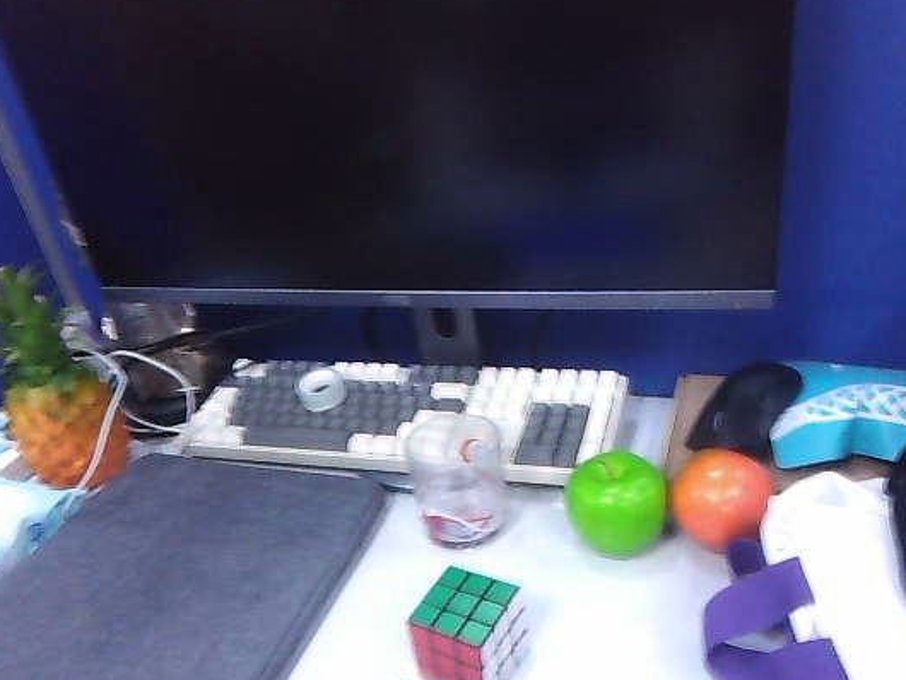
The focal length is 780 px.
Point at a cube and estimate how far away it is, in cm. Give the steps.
Pixel: (469, 624)
Edge pixels: (418, 605), (522, 657)
Size in the image = √((522 - 418)² + (657 - 605)²) = 116 px
True size ≈ 8.0 cm
Distance = focal length · true size / size in the image = 780 · 8.0 / 116 = 53.8 cm
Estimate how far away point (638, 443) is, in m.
0.722
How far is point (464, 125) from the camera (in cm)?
56.0
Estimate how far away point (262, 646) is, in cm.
54.3
